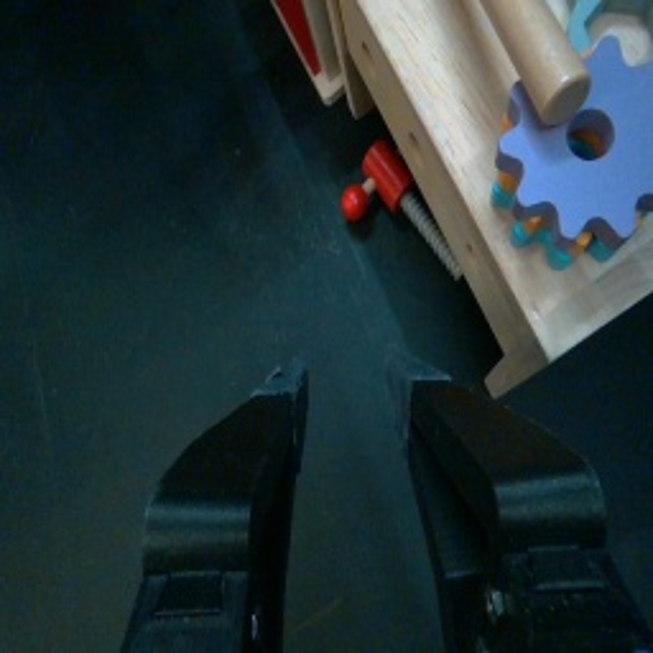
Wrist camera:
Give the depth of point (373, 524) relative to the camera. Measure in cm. roughly 27.2 cm
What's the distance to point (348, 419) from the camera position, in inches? roughly 11.4 in
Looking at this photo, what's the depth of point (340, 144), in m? roughly 0.338 m
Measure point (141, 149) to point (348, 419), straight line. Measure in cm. roughly 29.2 cm
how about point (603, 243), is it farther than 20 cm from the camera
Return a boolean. false
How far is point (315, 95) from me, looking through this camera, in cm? roughly 35.5 cm
